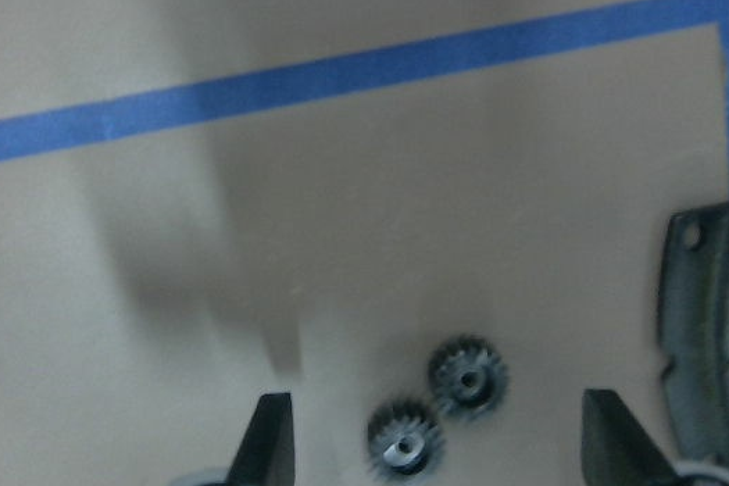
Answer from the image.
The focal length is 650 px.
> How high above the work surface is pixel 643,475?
7.8 centimetres
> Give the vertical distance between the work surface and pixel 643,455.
7.2 centimetres
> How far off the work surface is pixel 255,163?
0.0 centimetres
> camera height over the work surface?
17.3 centimetres
